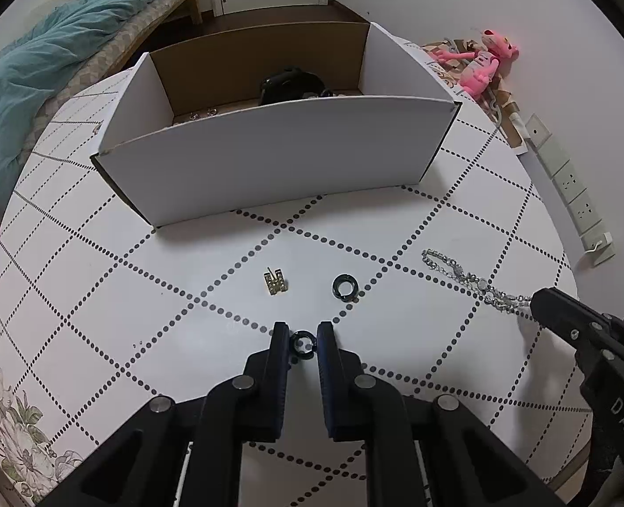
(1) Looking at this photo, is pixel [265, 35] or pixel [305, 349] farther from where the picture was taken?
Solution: Pixel [265, 35] lies farther out.
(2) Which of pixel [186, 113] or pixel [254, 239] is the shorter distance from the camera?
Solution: The nearer one is pixel [254, 239].
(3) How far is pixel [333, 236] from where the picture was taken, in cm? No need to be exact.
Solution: The camera is 15 cm from pixel [333, 236].
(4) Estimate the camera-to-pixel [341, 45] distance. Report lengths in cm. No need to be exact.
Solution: Somewhere near 17 cm.
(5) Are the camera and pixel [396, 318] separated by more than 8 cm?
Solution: Yes.
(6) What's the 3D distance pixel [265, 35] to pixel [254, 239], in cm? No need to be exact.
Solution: 15 cm or so.
